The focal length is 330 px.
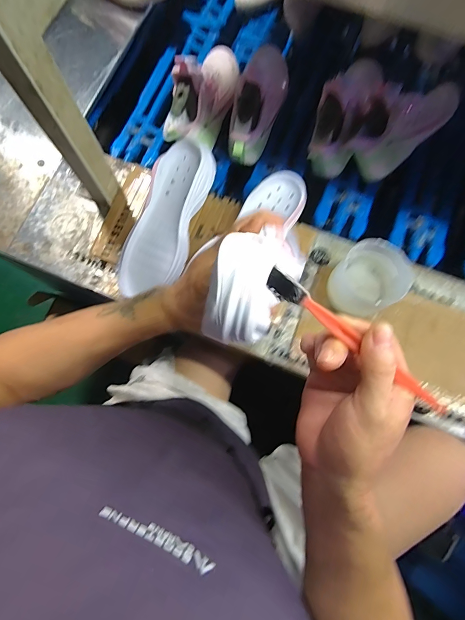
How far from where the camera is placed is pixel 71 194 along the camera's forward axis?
0.574 meters

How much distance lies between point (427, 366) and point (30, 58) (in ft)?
2.054

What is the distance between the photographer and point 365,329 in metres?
0.233

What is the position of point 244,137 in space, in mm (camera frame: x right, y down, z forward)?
(20, -294, 565)

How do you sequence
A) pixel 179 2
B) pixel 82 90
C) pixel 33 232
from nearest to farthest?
1. pixel 33 232
2. pixel 82 90
3. pixel 179 2

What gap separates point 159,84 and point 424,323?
688mm

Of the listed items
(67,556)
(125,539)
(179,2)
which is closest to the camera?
(67,556)

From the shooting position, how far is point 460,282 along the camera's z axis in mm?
540

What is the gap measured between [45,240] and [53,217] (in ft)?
0.146

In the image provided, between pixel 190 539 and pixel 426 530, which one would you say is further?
pixel 426 530

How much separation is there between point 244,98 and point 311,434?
0.559 m

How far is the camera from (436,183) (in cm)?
66.2

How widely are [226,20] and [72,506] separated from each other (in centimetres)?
91.1

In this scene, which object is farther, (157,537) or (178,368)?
(178,368)

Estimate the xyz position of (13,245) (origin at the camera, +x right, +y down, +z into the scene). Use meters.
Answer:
(-0.364, -0.108, 0.553)

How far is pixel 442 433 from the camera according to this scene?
477 mm

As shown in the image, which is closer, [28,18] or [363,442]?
[363,442]

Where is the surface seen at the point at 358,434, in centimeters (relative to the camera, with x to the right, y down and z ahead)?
(8.4, 8.3, 22.2)

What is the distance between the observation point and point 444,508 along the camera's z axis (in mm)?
436

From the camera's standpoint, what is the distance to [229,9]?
0.723 metres

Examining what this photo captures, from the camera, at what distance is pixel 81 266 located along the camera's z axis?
0.546 metres

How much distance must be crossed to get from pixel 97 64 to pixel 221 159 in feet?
0.966

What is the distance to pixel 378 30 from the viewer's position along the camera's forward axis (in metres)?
0.680
